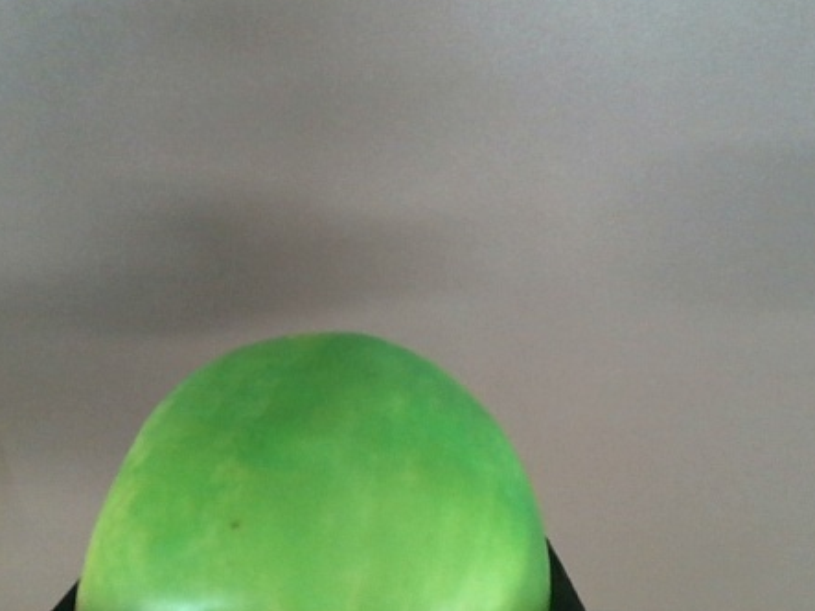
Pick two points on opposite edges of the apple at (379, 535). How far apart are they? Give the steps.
Real size ≈ 7.3 cm
Opposite edges: (92, 535), (543, 535)
Size in the image = 543 − 92 = 451 px
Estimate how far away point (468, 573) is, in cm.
10.1
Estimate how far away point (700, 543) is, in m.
0.403
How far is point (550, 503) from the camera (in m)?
0.396
